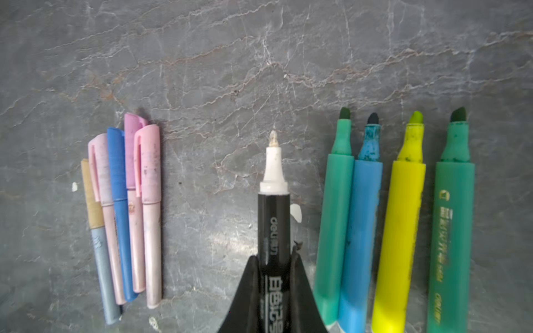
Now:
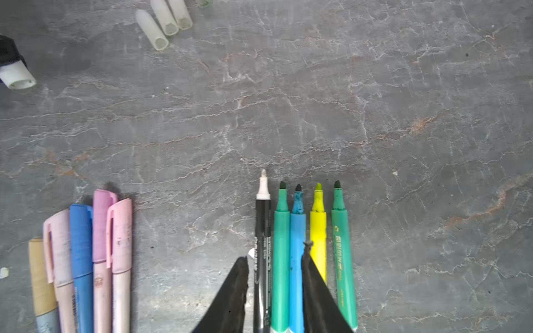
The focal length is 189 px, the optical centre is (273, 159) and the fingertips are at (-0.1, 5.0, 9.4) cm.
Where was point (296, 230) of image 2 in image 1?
[363, 187]
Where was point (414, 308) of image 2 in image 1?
out of view
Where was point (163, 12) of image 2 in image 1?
out of view
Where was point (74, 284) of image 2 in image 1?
[114, 206]
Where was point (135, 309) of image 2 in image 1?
[165, 243]
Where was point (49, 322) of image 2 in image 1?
[100, 236]
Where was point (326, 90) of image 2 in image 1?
out of view
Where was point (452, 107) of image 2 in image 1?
out of view
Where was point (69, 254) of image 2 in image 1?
[109, 177]
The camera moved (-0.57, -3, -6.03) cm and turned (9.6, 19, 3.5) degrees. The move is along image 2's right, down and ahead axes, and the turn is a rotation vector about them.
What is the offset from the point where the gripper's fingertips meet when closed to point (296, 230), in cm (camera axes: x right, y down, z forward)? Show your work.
In image 1: (363, 187)
Lens distortion: small, but non-square pixels can throw off triangulation
Depth ≈ 17.0 cm
Right of the camera ≈ 2.1 cm
Down from the camera ≈ 5.9 cm
Offset = (right, down, depth) − fingertips = (2.1, 5.9, 17.0) − (-0.1, 5.0, 9.4) = (2.2, 0.9, 7.6) cm
Between the fingers? no
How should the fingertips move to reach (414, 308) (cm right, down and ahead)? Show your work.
In image 1: out of view, so can't triangulate
Depth ≈ 18.0 cm
Right of the camera ≈ 13.4 cm
Down from the camera ≈ 13.3 cm
Offset = (right, down, depth) − fingertips = (13.4, 13.3, 18.0) − (-0.1, 5.0, 9.4) = (13.5, 8.3, 8.6) cm
Between the fingers? no
